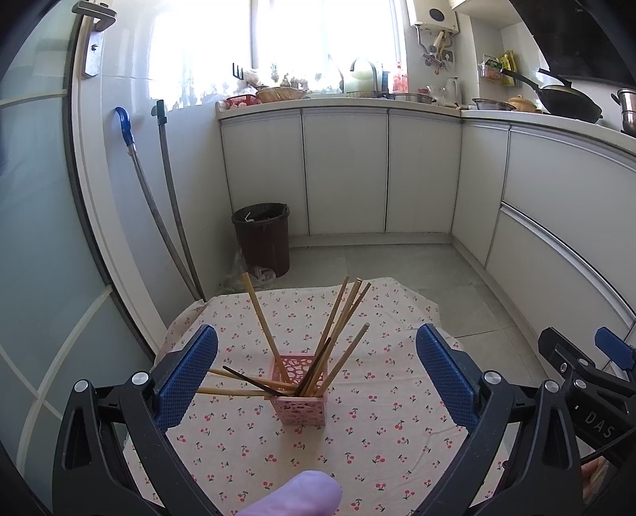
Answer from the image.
Planning a pinch grasp on the dark bin at (263, 235): how wide is it?
A) 22 cm
B) 10 cm

A) 22 cm

The small pink perforated holder at (292, 411) is how far from the camera?
A) 286 cm
B) 62 cm
C) 133 cm
D) 29 cm

D) 29 cm

